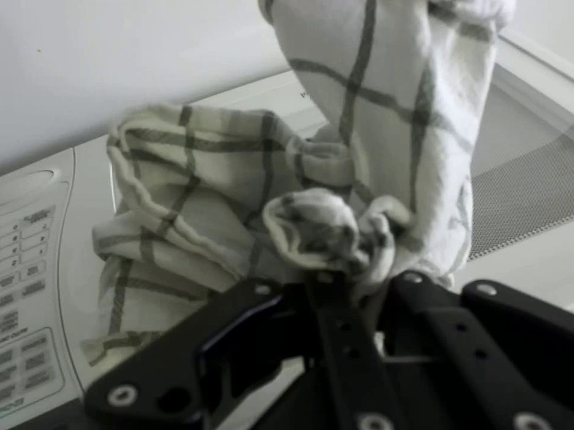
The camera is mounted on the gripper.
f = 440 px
From the viewpoint of this photo, point column 513, row 76 is 15.5 inches away.
Of point column 84, row 86 and point column 410, row 171, the one sitting further away is point column 84, row 86.
Measured from the camera, the farther of point column 451, row 322 and point column 540, row 208 is point column 540, row 208.
The Euclidean distance from point column 451, row 322 to point column 513, row 76 measures 14.2 inches.
Along the camera's viewing axis, point column 29, row 220 is 13.2 inches out.
